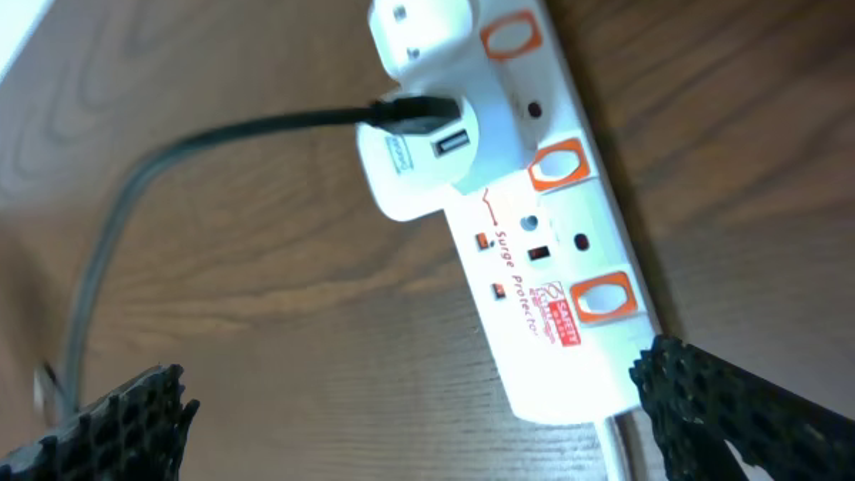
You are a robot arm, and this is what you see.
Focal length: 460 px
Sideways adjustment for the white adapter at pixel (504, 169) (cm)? 3.8 cm right, roughly.
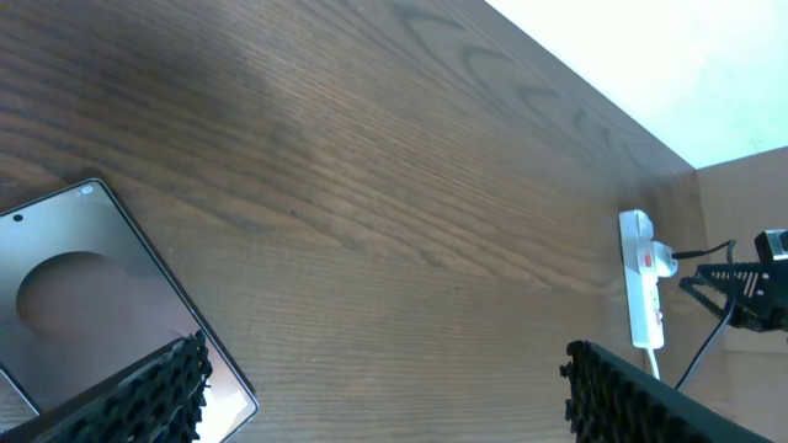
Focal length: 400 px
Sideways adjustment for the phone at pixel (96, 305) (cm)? 15.2 cm left, roughly.
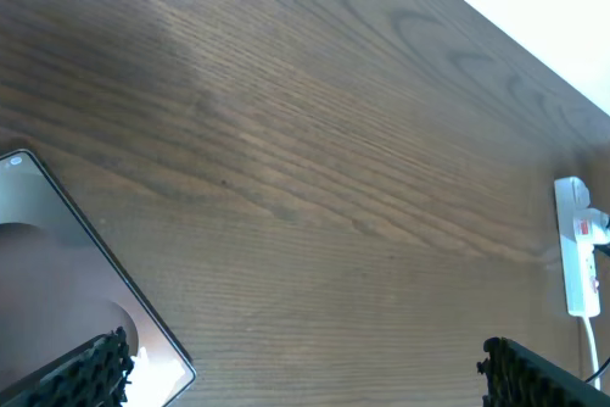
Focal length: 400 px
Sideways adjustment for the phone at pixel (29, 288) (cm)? 14.4 cm left, roughly.
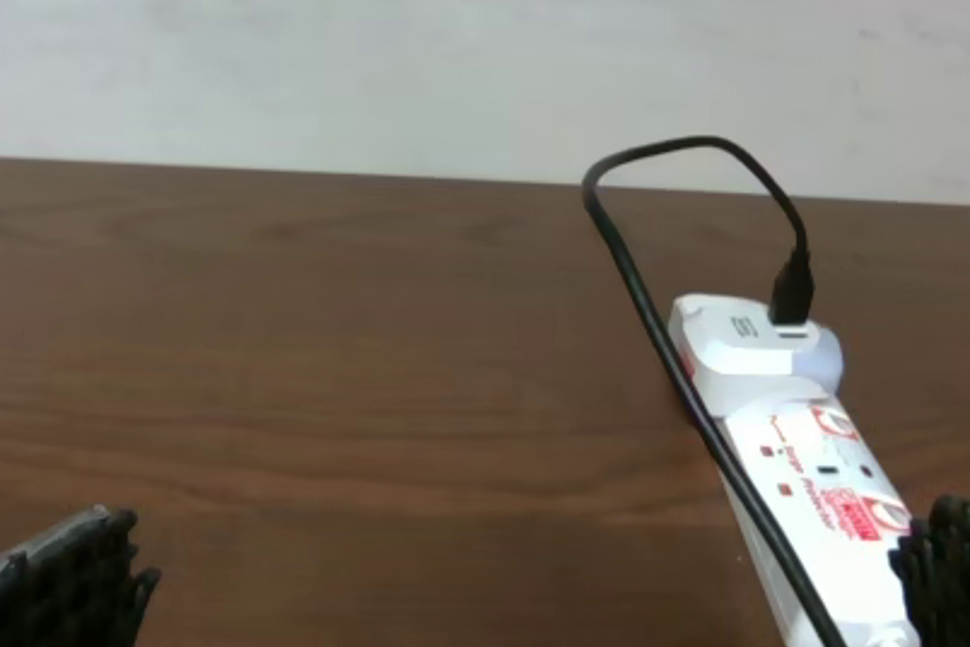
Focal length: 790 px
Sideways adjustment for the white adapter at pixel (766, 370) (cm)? 11.4 cm right, roughly.
